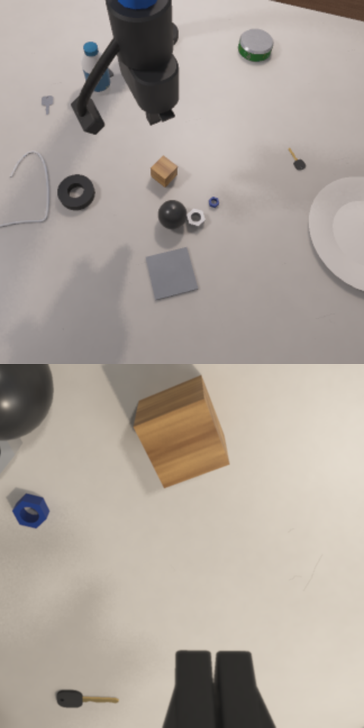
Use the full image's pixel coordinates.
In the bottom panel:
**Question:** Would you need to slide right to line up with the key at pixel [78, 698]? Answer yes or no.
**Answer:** No

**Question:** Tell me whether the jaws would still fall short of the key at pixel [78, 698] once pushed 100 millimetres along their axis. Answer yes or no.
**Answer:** Yes

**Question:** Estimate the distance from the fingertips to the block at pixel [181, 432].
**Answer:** About 161 millimetres

